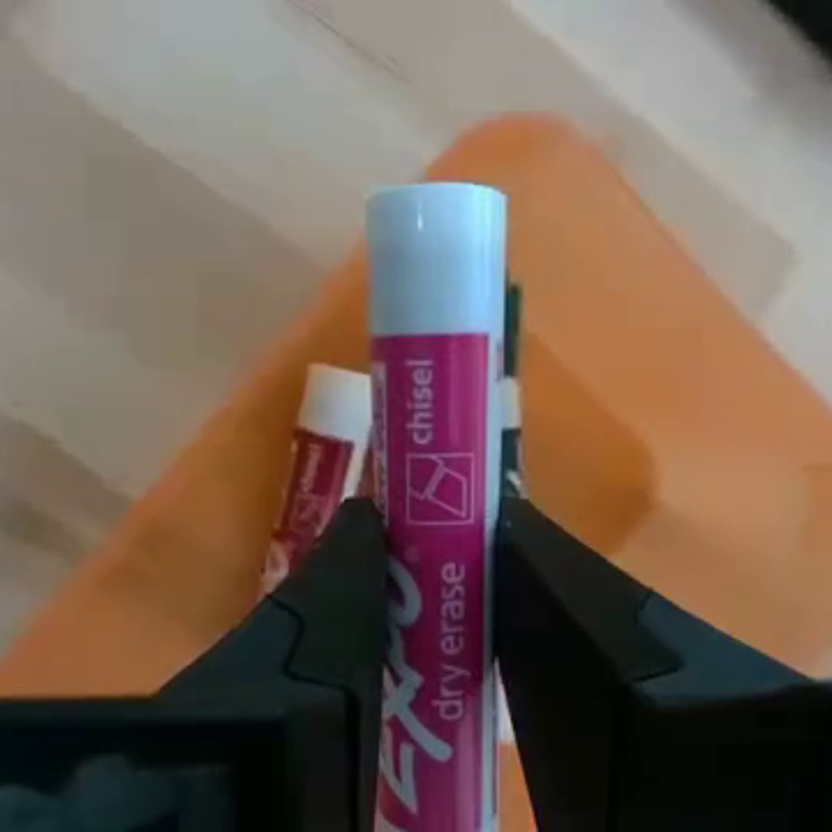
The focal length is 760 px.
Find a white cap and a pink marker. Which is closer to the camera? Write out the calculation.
White cap: at (338, 389), depth ≈ 17.6 cm
Pink marker: at (435, 223), depth ≈ 9.0 cm
Comparison: 9.0 < 17.6
Closer: pink marker
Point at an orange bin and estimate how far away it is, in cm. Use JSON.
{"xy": [696, 465], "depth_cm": 22.1}
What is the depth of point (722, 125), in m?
0.217
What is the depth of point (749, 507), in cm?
22.6
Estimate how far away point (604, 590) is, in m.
0.076
